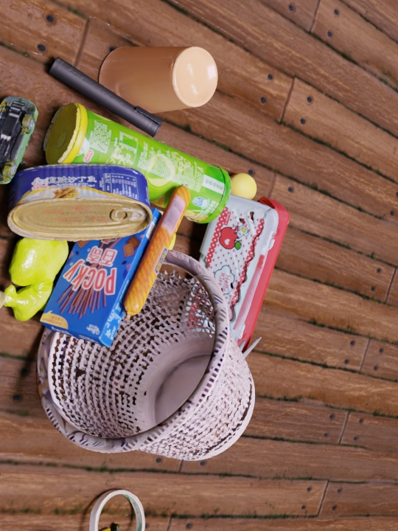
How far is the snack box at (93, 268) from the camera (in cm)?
73.5
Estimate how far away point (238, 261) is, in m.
0.807
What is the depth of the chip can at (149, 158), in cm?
75.5
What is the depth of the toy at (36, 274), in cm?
73.6
